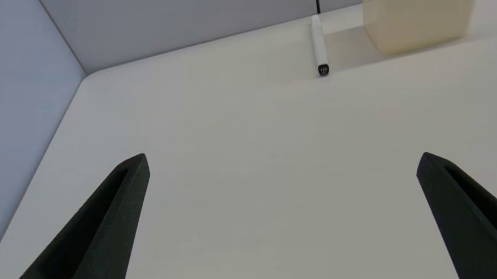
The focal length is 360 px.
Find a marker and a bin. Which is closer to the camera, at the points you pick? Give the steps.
Marker: at (318, 45), depth ≈ 47.6 cm
Bin: at (417, 10), depth ≈ 40.8 cm
Compare the depths: 40.8 < 47.6
Closer to the camera: bin
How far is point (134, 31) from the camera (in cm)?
56.9
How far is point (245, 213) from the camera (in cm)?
33.0
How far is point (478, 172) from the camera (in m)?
0.303
